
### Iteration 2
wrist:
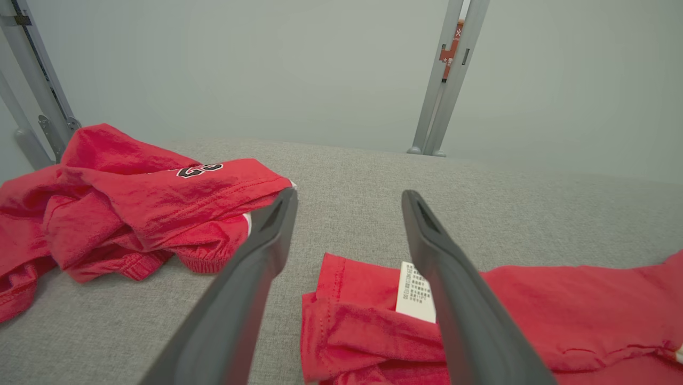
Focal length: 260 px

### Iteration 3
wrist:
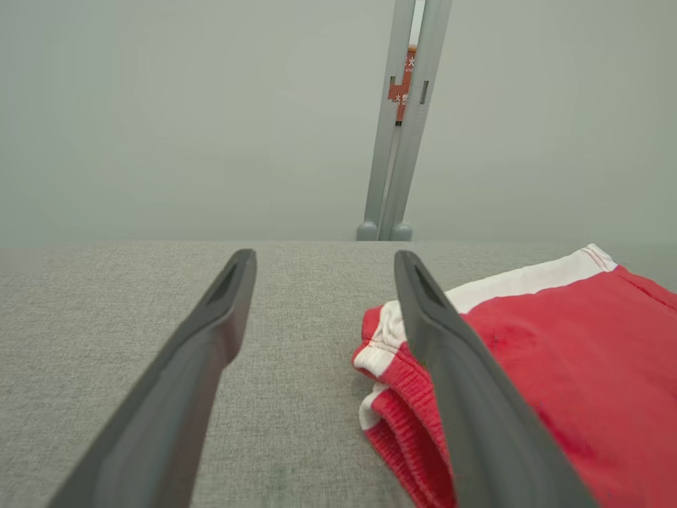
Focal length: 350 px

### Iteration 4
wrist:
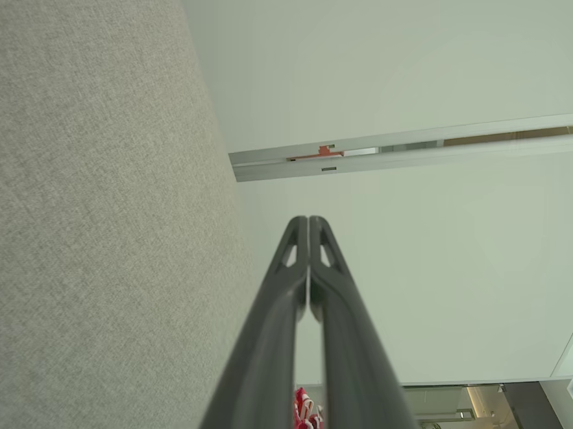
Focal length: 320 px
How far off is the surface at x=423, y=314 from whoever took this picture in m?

0.968

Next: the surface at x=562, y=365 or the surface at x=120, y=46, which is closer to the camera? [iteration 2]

surface at x=562, y=365

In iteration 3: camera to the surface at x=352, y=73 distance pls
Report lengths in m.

0.530

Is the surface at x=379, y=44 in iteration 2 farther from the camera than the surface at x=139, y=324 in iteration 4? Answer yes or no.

Yes

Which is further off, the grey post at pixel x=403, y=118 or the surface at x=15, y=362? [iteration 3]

grey post at pixel x=403, y=118

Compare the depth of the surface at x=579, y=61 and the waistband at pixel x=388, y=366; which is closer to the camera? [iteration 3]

waistband at pixel x=388, y=366

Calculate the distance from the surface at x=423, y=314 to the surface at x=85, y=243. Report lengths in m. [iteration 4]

0.998

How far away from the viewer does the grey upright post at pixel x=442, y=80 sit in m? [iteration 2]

0.626

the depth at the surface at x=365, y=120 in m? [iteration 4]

0.683

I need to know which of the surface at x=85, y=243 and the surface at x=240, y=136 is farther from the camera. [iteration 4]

surface at x=240, y=136

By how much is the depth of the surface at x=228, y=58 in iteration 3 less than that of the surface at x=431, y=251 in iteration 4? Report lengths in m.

0.348

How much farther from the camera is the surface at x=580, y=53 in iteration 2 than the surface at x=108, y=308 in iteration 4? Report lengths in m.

0.367

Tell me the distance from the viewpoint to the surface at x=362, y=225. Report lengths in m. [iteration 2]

0.262

